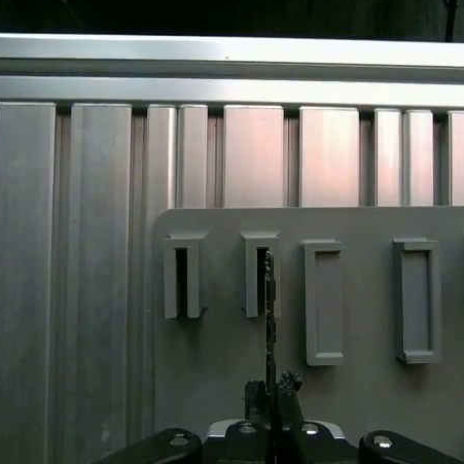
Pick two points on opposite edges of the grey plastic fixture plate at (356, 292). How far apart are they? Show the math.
True size ≈ 11.5 cm
Edge pixels: (356, 208), (358, 438)
Size in pixels = sqrt((358 - 356)^2 + (438 - 208)^2) = 230 px
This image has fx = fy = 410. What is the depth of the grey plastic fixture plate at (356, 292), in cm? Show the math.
Depth = focal length * true size / size in pixels = 410 * 11.5 / 230 = 20.5 cm
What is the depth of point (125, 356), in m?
0.207
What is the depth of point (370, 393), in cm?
20.2
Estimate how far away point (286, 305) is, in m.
0.202
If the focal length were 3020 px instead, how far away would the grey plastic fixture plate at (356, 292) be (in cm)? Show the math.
Depth = focal length * true size / size in pixels = 3020 * 11.5 / 230 = 151.0 cm
